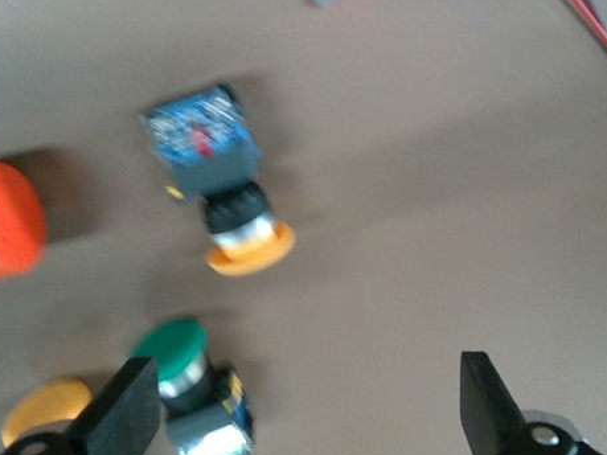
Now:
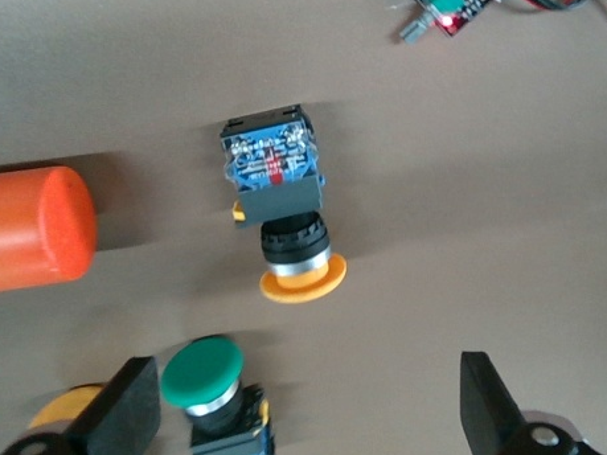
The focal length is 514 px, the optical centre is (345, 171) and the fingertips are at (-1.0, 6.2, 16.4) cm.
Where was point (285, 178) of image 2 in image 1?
[217, 151]
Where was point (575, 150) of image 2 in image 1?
[511, 95]
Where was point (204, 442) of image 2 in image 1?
[175, 419]
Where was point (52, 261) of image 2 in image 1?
out of view
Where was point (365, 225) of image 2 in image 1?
[308, 192]
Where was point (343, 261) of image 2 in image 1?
[290, 229]
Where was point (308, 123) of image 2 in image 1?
[233, 95]
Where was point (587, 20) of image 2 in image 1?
out of view
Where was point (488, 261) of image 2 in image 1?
[440, 219]
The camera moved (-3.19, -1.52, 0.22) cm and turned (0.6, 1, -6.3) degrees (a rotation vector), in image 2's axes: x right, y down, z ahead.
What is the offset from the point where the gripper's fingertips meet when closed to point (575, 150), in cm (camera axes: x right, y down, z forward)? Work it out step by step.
In image 1: (511, 95)
Lens distortion: small
With the camera's turn undone = (511, 95) rotated by (-0.6, -1, 6.3) degrees = (508, 119)
Parallax in x = 508 − 575 = -67 px
Pixels from centre = 508 − 345 = 163 px
Depth = (focal length × move right − pixels from centre × move ahead) ÷ parallax = (514 × (-3.19) − 163 × 0.22) ÷ (-67) = (-1639.66 − 35.86) ÷ (-67) = -1675.52 ÷ (-67) = 25.0 cm
Right of the camera = (x − centre x) × depth ÷ focal length = (575 − 345) × 25.0 ÷ 514 = 11.2 cm
Down from the camera = (y − centre y) × depth ÷ focal length = (150 − 171) × 25.0 ÷ 514 = -1.0 cm
From the fingertips = (right, down, depth) − fingertips = (11.2, -1.0, 25.0) − (-1.0, 6.2, 16.4) = (12.2, -7.2, 8.6) cm
Is that point where the fingertips would close? no
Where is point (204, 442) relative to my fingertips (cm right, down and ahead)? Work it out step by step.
In image 1: (175, 419)
Lens distortion: small
With the camera's turn undone = (175, 419) rotated by (-0.6, -1, 6.3) degrees = (137, 406)
Parallax in x = 137 − 204 = -67 px
Pixels from centre = 137 − 345 = -208 px
Depth = (focal length × move right − pixels from centre × move ahead) ÷ parallax = (514 × (-3.19) − (-208) × 0.22) ÷ (-67) = (-1639.66 − (-45.76)) ÷ (-67) = -1593.9 ÷ (-67) = 23.8 cm
Right of the camera = (x − centre x) × depth ÷ focal length = (204 − 345) × 23.8 ÷ 514 = -6.5 cm
Down from the camera = (y − centre y) × depth ÷ focal length = (442 − 171) × 23.8 ÷ 514 = 12.5 cm
From the fingertips = (right, down, depth) − fingertips = (-6.5, 12.5, 23.8) − (-1.0, 6.2, 16.4) = (-5.5, 6.3, 7.4) cm
Is that point where the fingertips would close? no
